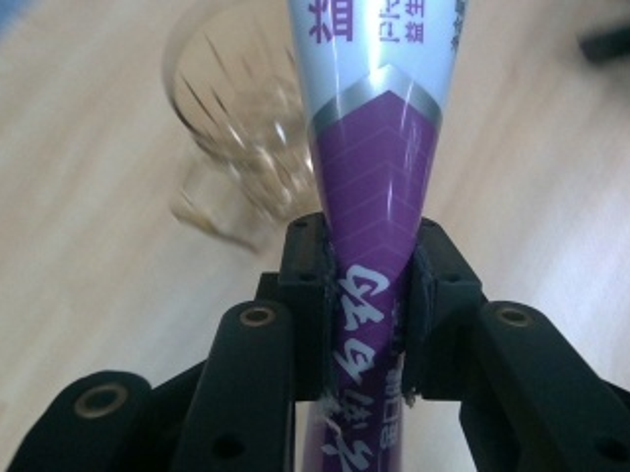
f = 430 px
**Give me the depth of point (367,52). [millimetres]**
I'd estimate 70 millimeters.

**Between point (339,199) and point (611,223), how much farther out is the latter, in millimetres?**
Close to 158 millimeters.

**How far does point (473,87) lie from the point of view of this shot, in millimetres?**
269 millimeters, roughly.

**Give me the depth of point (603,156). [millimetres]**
Depth: 248 millimeters.

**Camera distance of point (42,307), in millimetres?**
264 millimeters from the camera.

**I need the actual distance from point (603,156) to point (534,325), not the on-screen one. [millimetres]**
230 millimeters

